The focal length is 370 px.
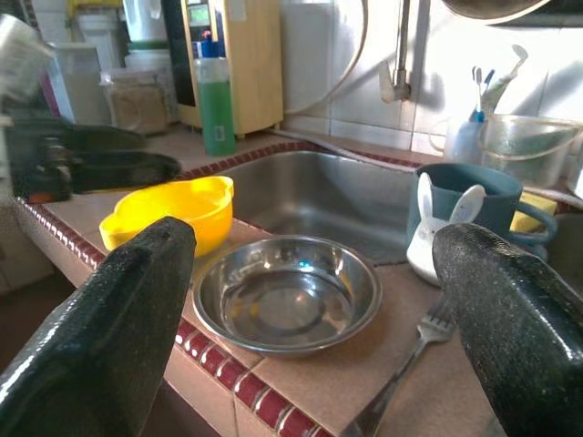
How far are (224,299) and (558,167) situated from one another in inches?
18.69

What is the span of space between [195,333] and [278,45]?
691mm

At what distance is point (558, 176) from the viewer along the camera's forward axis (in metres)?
0.500

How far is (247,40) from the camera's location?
2.373ft

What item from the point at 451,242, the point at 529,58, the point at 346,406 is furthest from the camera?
the point at 529,58

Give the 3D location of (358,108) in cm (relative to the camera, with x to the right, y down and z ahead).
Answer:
(13.7, -22.3, 76.3)

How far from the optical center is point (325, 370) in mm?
251

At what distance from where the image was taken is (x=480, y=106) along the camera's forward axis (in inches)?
21.47

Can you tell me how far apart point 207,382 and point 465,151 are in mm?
519

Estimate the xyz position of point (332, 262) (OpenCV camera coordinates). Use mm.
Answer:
(36, 43, 334)

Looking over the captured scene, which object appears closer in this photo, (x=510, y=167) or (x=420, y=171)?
(x=420, y=171)

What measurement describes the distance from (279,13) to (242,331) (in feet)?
2.375

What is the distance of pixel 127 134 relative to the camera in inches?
12.19

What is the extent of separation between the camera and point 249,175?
71.6 cm

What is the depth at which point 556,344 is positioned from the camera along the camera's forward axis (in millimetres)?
57

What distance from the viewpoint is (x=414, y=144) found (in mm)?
708

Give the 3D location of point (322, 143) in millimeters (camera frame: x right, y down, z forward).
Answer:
(63, -149, 757)

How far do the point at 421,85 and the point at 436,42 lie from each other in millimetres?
73

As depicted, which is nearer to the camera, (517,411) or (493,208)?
(517,411)

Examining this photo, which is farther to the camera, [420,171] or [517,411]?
[420,171]

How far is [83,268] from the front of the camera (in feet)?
1.313

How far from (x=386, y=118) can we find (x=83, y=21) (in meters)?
0.775

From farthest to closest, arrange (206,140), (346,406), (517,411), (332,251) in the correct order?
1. (206,140)
2. (332,251)
3. (346,406)
4. (517,411)
